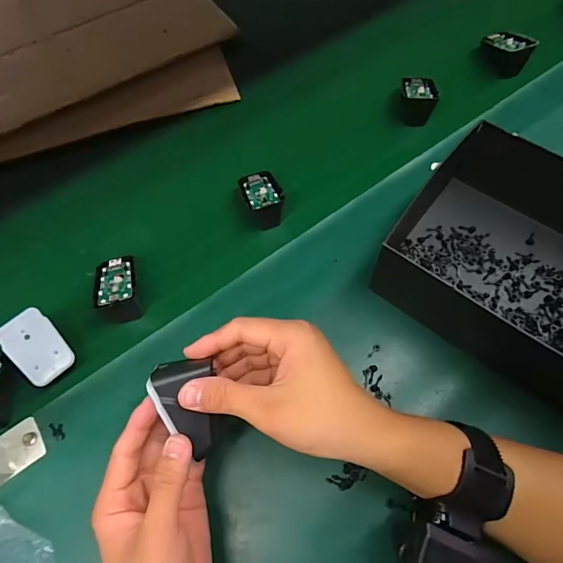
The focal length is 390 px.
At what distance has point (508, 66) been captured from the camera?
54.0 centimetres

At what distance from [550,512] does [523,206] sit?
350 mm

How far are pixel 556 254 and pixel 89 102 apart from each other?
0.598 metres

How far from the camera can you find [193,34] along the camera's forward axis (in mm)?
592

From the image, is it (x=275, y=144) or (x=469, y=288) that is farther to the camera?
(x=275, y=144)

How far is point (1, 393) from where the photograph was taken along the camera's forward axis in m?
0.388

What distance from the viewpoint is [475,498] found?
25.3 centimetres

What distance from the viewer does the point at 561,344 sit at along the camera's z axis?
36.4 cm

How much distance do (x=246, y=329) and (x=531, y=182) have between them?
0.412 meters

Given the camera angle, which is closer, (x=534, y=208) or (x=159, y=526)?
(x=159, y=526)

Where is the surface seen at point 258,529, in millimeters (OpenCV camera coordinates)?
(-19, 207, 327)

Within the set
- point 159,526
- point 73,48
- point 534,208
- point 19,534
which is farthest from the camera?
point 73,48

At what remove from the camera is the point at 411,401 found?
35.4 centimetres

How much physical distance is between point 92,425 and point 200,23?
1.869 feet

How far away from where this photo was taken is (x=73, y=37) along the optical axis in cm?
58.4

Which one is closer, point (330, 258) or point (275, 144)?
point (330, 258)

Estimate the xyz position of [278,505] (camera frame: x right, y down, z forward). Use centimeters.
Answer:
(-0.3, 19.0, 33.3)

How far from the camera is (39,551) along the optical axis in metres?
0.319

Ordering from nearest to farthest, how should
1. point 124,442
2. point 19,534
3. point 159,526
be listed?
point 159,526, point 124,442, point 19,534

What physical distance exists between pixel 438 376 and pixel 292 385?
0.573 ft

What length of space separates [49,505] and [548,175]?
1.971ft

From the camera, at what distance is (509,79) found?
0.543 m

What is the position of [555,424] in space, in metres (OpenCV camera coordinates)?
(0.238, 0.124, 0.340)
